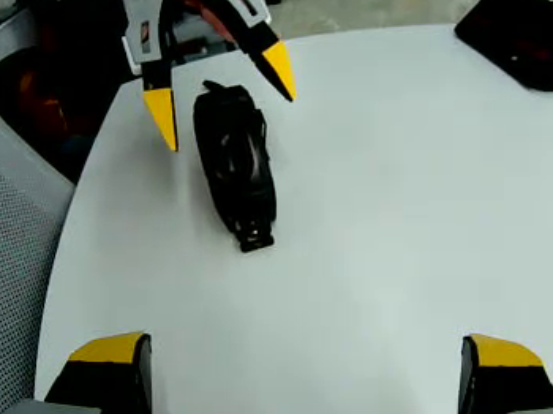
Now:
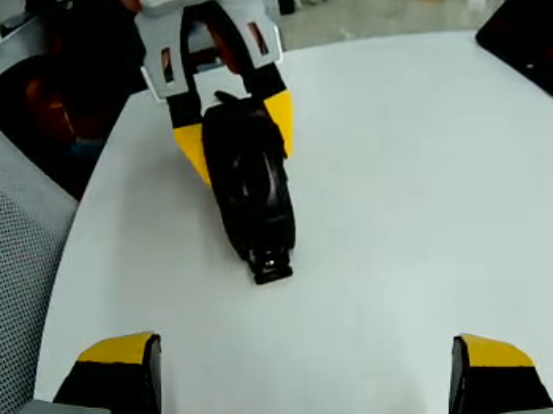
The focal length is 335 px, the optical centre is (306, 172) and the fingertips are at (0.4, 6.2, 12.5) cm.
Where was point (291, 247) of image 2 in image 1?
[273, 219]
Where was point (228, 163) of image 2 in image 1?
[216, 141]
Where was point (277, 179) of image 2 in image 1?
[260, 157]
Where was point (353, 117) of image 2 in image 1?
[334, 104]
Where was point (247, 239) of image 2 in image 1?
[233, 211]
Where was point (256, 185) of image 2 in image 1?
[241, 162]
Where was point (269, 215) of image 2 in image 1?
[253, 189]
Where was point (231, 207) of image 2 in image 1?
[218, 182]
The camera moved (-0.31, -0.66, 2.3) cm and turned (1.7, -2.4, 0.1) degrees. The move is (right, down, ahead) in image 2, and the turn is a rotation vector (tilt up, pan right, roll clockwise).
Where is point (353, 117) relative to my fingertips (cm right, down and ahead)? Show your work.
Same point in image 1: (334, 104)
Lens distortion: small
With the camera's turn undone = (334, 104) rotated by (-1.7, 2.4, -0.1) degrees = (348, 114)
Shift in x = 348 − 353 = -5 px, too small to triangulate
Depth by eye ≈ 33.7 cm
Right of the camera = (x − centre x) × depth / focal length = (353 − 306) × 33.7 / 335 = 4.7 cm
Down from the camera = (y − centre y) × depth / focal length = (117 − 172) × 33.7 / 335 = -5.5 cm
Offset = (right, down, depth) − fingertips = (4.7, -5.5, 33.7) − (0.4, 6.2, 12.5) = (4.3, -11.7, 21.2) cm
Between the fingers? no
